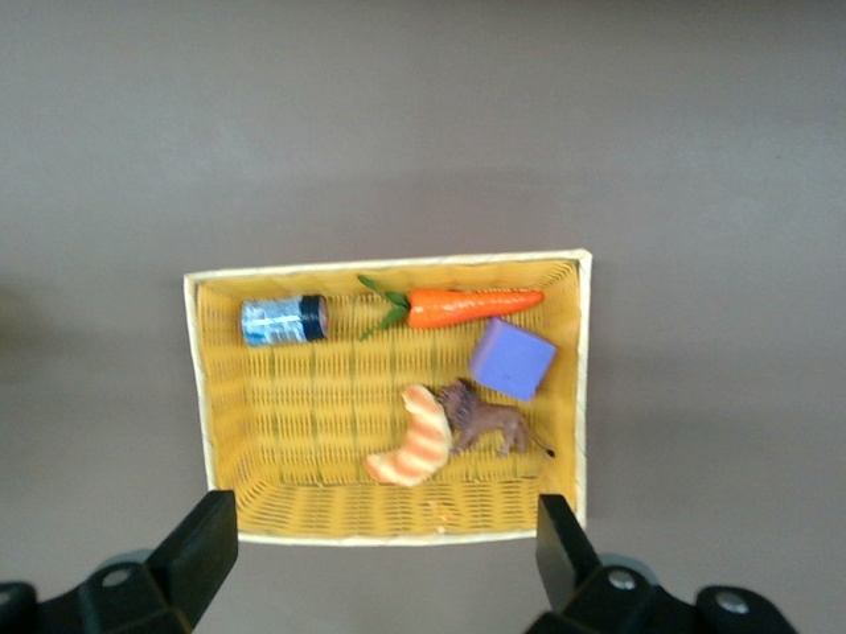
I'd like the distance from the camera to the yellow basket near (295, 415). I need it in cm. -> 57.0
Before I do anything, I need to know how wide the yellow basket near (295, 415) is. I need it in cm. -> 38.0
